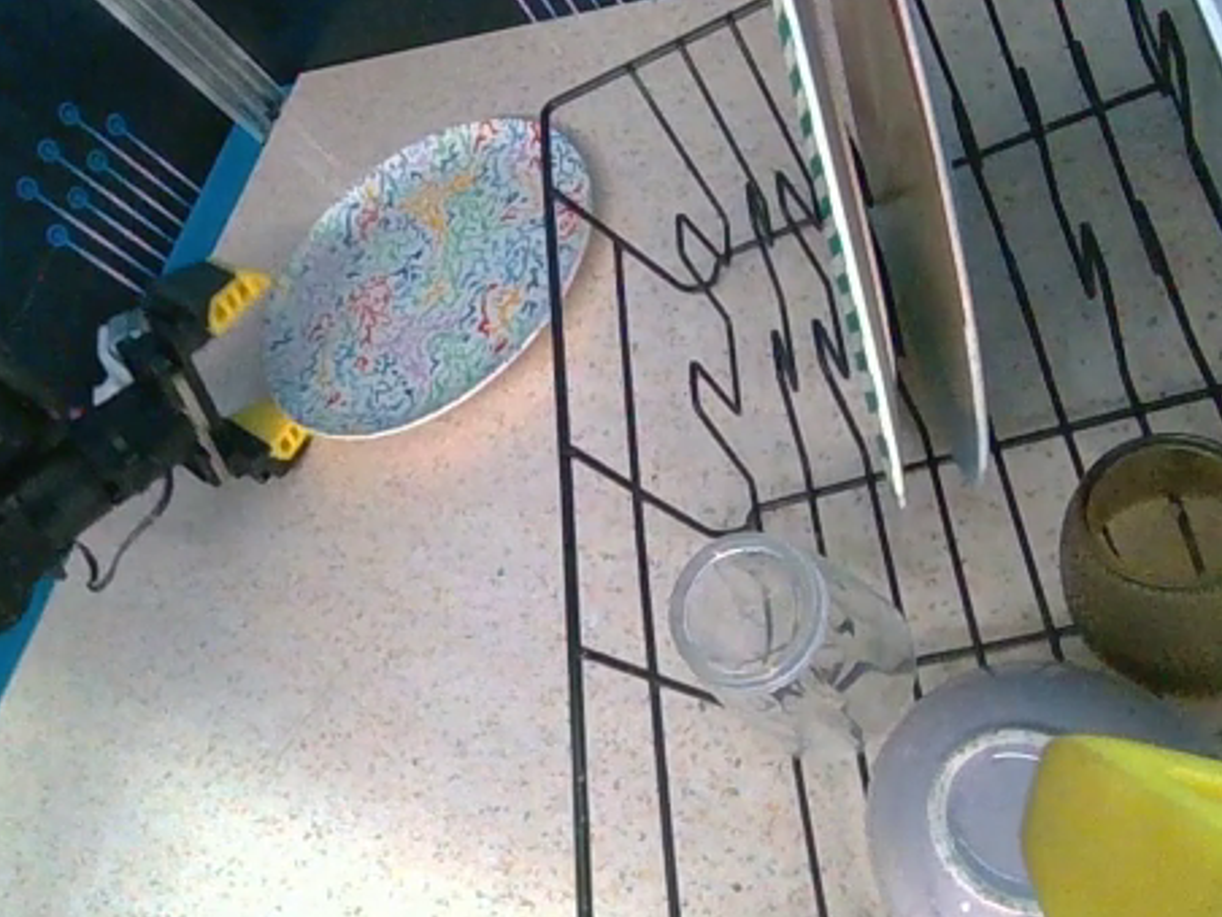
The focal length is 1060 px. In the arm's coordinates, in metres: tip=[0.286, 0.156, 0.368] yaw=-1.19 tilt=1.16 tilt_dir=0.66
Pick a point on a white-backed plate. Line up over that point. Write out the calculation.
White-backed plate: at (796, 20)
Going straight down, the gripper lands: below the picture
Offset right in the picture ≈ 0.030 m
Offset up in the picture ≈ 0.222 m
Picture right, in the arm's axes = (cos(yaw), sin(yaw)) = (cos(-1.19), sin(-1.19)) = (0.372, -0.928)
Picture up, in the arm's axes = (-sin(yaw), cos(yaw)) = (0.928, 0.372)
Move = offset right × picture right + offset up × picture up = 0.030 × (0.372, -0.928) + 0.222 × (0.928, 0.372) = (0.217, 0.055) m
Goal = tip + move = (0.286, 0.156) + (0.217, 0.055) = (0.503, 0.211) m
Distance to move = √(0.217² + 0.055²) = 0.224 m
Lined up to begin with (within 0.02 m)? 0.224 ≥ 0.02, so no
